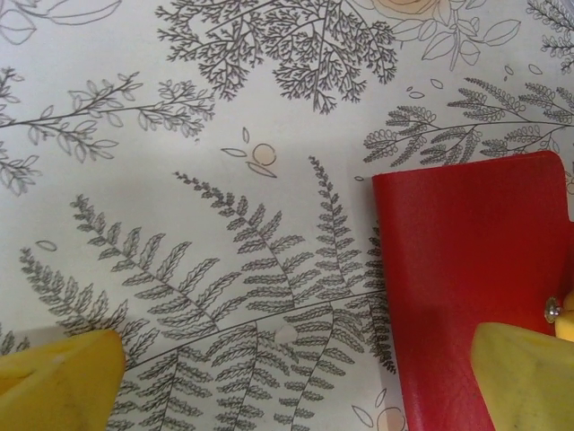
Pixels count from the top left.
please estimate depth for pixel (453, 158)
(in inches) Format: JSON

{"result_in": 5.1}

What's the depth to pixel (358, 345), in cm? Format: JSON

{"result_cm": 11.7}

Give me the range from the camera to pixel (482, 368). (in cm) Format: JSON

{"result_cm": 9.0}

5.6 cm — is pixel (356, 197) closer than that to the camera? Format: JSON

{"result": false}

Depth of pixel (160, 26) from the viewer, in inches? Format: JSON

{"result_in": 4.2}

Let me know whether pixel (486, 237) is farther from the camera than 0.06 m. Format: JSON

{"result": true}

